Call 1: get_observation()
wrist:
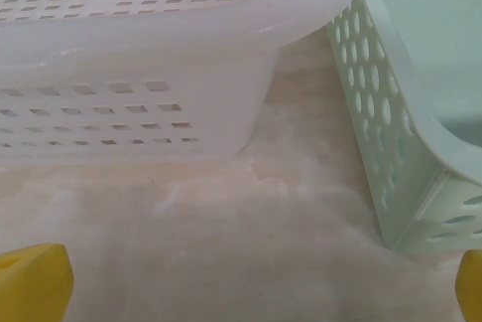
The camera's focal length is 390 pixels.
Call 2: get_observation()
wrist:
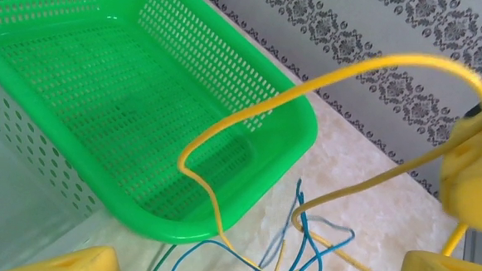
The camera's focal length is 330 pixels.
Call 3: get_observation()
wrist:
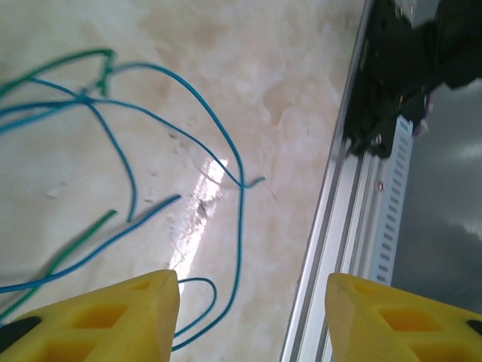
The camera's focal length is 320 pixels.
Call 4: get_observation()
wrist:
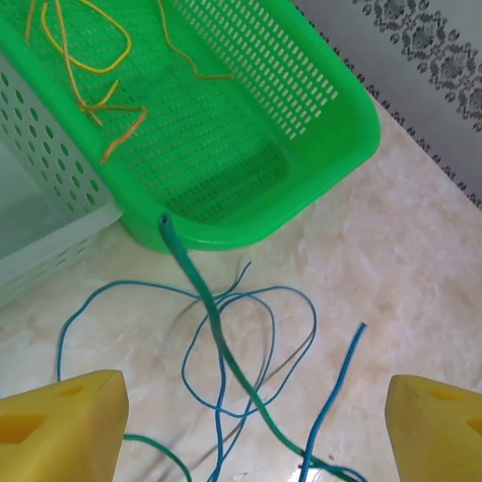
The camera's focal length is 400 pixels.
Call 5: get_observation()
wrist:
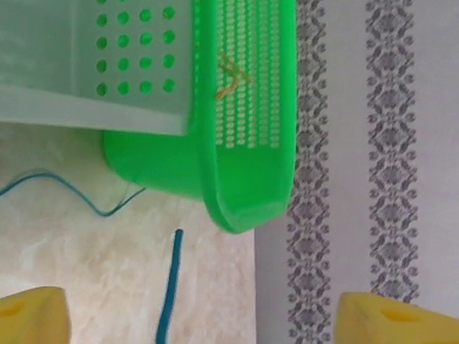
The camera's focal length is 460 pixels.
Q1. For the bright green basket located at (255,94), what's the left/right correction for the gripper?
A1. right by 5.7 cm

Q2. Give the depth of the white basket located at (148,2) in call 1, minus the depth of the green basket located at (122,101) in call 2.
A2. -14.1 cm

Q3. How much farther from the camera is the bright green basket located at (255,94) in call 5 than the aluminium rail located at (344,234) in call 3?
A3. 20.3 cm

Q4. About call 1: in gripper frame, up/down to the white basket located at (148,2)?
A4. up by 3.3 cm

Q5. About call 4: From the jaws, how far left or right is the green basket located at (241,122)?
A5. left by 1.6 cm

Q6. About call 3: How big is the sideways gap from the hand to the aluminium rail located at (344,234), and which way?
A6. right by 8.7 cm

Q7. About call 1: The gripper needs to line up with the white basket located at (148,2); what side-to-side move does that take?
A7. left by 7.4 cm

